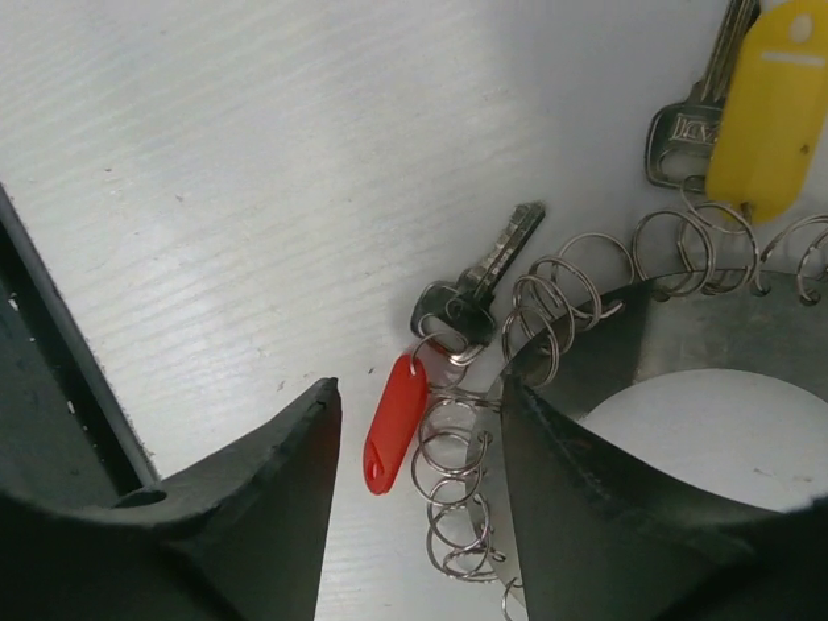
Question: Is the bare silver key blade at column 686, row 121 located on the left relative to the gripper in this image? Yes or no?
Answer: No.

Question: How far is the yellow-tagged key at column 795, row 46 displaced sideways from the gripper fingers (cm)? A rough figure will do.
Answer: Close to 8 cm right.

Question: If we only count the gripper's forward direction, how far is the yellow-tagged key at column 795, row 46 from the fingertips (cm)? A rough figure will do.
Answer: Approx. 4 cm.

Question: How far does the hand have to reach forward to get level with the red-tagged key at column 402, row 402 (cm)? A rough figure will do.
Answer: About 1 cm.

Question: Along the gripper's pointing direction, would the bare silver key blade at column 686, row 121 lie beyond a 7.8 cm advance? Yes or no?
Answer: No.

